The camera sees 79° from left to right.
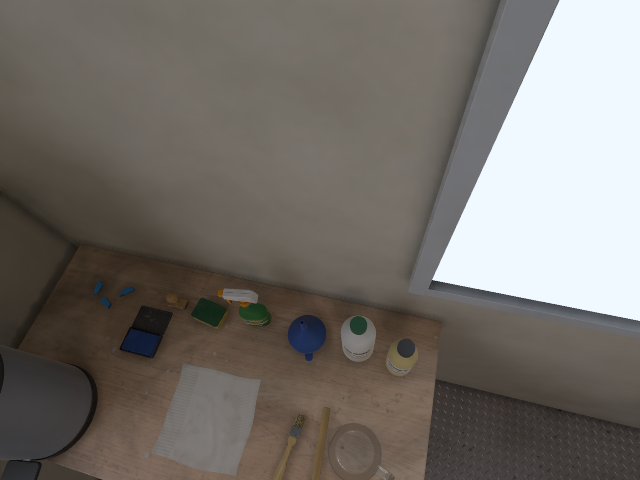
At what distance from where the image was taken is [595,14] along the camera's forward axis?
336 mm

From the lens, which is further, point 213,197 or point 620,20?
point 213,197

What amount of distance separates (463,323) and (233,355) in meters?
0.676

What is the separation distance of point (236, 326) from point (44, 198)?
648 mm

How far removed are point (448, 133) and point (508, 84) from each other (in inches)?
4.85

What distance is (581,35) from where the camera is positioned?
13.93 inches

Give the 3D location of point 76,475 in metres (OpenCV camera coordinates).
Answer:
(-1.037, 1.003, 1.642)

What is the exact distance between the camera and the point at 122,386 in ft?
3.667

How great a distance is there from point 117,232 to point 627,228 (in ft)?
4.031

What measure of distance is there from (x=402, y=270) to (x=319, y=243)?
0.205 metres

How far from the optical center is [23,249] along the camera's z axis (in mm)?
1218

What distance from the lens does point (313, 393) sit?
1067mm

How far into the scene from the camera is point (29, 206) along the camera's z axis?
1167mm

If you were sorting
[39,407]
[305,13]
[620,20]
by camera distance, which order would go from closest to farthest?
[620,20] < [305,13] < [39,407]

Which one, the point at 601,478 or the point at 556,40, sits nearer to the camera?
the point at 556,40

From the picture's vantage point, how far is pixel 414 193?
2.086 feet

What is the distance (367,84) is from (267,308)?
2.812 feet

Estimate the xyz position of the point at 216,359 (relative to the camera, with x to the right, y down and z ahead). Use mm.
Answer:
(-304, 351, 1133)

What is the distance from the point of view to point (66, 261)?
54.65 inches

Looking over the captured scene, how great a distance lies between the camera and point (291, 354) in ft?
3.680

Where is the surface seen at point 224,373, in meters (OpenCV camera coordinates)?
(-0.275, 0.384, 1.110)

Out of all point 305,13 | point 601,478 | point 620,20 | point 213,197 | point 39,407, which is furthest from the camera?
point 601,478

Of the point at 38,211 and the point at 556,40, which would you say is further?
the point at 38,211
